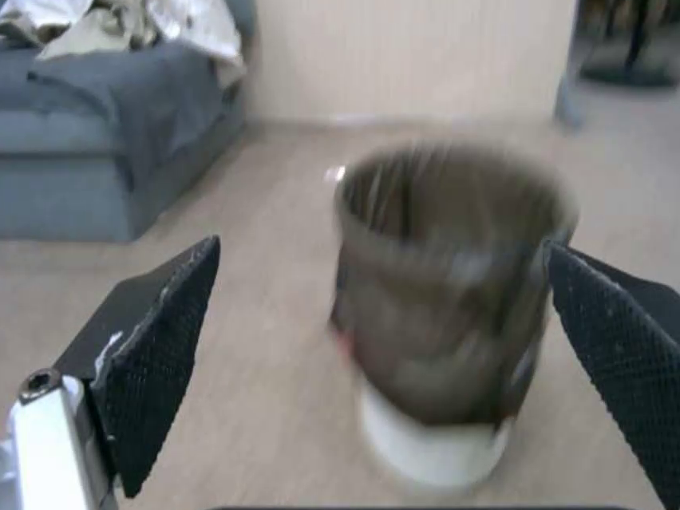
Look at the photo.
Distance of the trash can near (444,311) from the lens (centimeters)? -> 33.6 cm
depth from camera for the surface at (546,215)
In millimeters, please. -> 435 mm
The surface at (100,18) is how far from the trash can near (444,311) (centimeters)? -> 111.1 cm
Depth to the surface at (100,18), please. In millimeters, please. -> 1017 mm
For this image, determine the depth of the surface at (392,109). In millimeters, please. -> 1470 mm
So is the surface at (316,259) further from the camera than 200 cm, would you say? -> No
